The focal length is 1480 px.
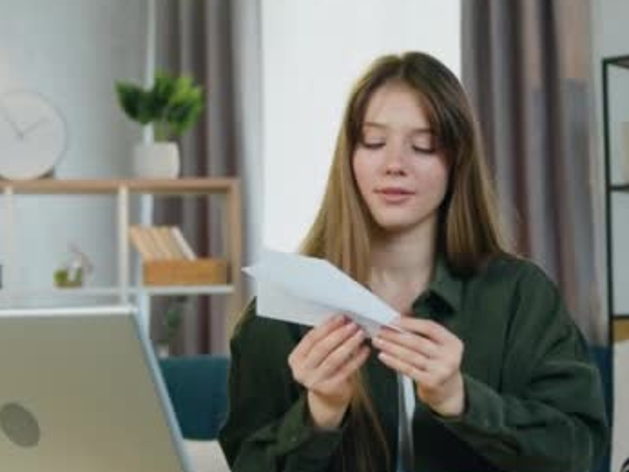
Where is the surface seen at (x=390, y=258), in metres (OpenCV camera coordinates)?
(0.11, 0.03, 2.05)

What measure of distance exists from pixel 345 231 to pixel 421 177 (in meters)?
0.13

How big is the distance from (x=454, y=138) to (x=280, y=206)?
3769mm

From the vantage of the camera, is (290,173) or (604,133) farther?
(290,173)

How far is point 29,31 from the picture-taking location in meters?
6.00

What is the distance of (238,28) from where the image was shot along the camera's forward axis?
5822mm

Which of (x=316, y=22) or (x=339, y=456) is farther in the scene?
(x=316, y=22)

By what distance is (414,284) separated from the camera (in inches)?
80.8

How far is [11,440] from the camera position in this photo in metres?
1.32

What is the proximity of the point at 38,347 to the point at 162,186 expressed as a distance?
3.79 metres

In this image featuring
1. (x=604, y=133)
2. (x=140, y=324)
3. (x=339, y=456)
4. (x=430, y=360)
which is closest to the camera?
(x=140, y=324)

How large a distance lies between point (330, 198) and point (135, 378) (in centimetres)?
87

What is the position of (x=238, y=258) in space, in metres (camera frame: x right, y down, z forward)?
(-0.25, 0.08, 4.91)

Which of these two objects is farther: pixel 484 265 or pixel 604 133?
pixel 604 133

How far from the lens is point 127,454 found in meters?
1.23

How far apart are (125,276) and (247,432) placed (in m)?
3.12

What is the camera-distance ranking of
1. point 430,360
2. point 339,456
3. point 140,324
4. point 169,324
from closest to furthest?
point 140,324 < point 430,360 < point 339,456 < point 169,324

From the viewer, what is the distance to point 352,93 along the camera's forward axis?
2.06m

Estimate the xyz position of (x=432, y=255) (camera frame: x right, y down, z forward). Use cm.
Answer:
(16, 3, 206)

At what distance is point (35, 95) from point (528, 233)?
1.77m

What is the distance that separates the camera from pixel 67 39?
6086mm

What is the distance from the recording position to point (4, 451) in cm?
133

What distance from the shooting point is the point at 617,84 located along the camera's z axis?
477 centimetres
